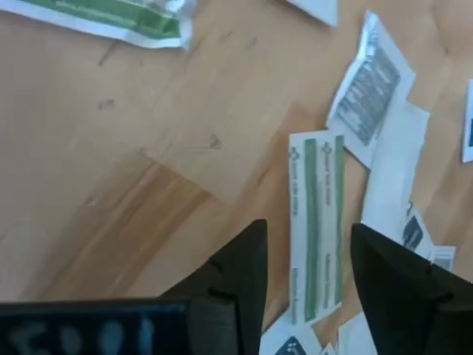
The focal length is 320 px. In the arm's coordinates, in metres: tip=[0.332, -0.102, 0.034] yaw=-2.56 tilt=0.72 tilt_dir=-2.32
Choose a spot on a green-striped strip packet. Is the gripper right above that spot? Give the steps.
Green-striped strip packet: at (317, 197)
Going straight down, the gripper lands at: (267, 219)
Gap right in the image ≈ 0.026 m
Gap up in the image ≈ 0.005 m
Image right, in the arm's axes = (cos(yaw), sin(yaw)) = (cos(-2.56), sin(-2.56)) = (-0.836, -0.549)
Image up, in the arm's axes = (-sin(yaw), cos(yaw)) = (0.549, -0.836)
Move = gap right * image right + gap up * image up = 0.026 * (-0.836, -0.549) + 0.005 * (0.549, -0.836) = (-0.019, -0.018) m
Target = tip + move = (0.332, -0.102) + (-0.019, -0.018) = (0.313, -0.120) m
Length of the move = sqrt((-0.019)^2 + (-0.018)^2) = 0.026 m
Lined up (within 0.02 m)? 0.026 >= 0.02, so no
